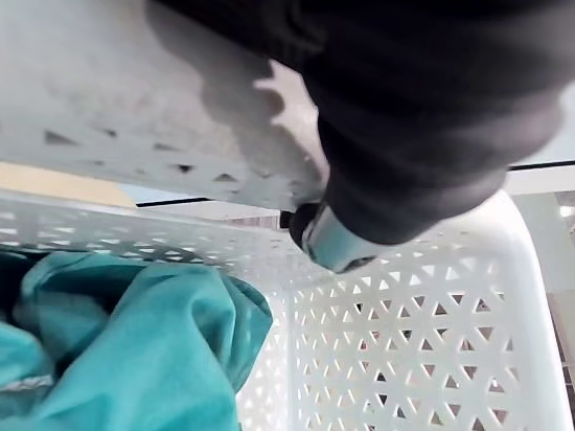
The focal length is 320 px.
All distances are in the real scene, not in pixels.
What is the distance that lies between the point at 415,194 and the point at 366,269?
0.13 meters

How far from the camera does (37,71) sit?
0.06 metres

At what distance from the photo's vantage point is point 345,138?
0.06 metres

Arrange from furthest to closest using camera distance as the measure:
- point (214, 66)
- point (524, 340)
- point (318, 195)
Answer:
point (524, 340)
point (318, 195)
point (214, 66)

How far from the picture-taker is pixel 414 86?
0.05 meters

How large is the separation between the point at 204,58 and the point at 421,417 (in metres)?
0.17

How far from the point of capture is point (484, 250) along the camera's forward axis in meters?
0.14

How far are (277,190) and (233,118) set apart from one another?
1.05 inches

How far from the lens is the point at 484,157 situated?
56mm

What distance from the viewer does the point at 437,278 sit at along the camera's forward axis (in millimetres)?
149

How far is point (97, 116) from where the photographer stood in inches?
2.54

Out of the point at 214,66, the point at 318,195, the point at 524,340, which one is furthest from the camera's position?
the point at 524,340

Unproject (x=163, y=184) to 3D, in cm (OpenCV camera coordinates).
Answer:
(-3.4, -0.8, 8.7)

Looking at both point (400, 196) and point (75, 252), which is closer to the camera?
point (400, 196)

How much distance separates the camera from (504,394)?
0.12m

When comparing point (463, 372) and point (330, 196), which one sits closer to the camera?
point (330, 196)

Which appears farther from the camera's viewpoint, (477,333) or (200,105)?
(477,333)

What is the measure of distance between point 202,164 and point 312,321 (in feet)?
0.56

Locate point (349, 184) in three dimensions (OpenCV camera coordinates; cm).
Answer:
(1.3, -0.6, 6.6)

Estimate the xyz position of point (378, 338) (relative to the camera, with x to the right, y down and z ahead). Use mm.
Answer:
(50, 68, 174)

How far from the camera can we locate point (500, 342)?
131 millimetres

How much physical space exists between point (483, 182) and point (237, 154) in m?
0.06

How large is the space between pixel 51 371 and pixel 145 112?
0.376 ft
